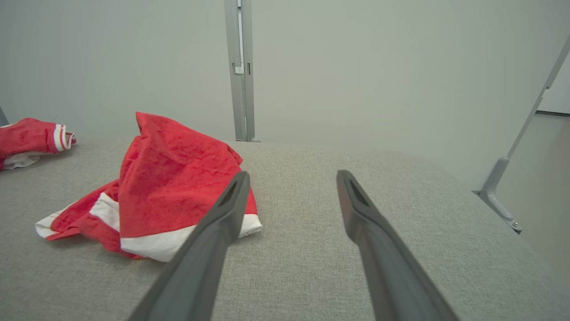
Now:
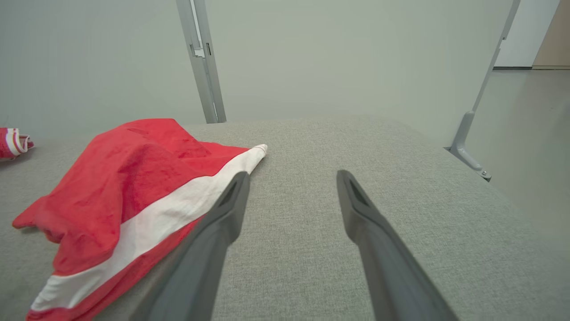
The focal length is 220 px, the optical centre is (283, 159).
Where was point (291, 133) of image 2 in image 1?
[323, 164]
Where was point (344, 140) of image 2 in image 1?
[377, 179]
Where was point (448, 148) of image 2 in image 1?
[477, 192]
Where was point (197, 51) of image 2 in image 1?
[237, 68]
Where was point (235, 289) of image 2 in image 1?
out of view
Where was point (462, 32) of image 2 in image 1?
[504, 78]
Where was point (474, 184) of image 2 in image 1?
[516, 248]
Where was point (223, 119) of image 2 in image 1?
[252, 136]
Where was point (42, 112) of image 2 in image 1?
[85, 107]
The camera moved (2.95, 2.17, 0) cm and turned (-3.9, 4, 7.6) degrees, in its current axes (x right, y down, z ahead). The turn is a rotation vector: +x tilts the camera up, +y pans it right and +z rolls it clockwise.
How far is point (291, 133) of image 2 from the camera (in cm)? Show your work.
Match in image 1: (323, 164)
Lens distortion: small
Corrected for the turn = (323, 164) rotated by (3.9, -4, -7.6) degrees = (307, 145)
Disparity in x = 307 − 291 = 16 px
Pixels from centre = 307 − 283 = 24 px
Depth = (focal length × move right − pixels from centre × move ahead) / disparity = (220 × 2.95 − 24 × 0) / 16 = (649 − 0) / 16 = 649 / 16 = 40.6 cm
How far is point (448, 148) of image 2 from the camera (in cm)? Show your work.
Match in image 1: (477, 192)
Lens distortion: small
Corrected for the turn = (477, 192) rotated by (3.9, -4, -7.6) degrees = (452, 152)
Disparity in x = 452 − 448 = 4 px, too small to triangulate
Depth ≈ 95.1 cm
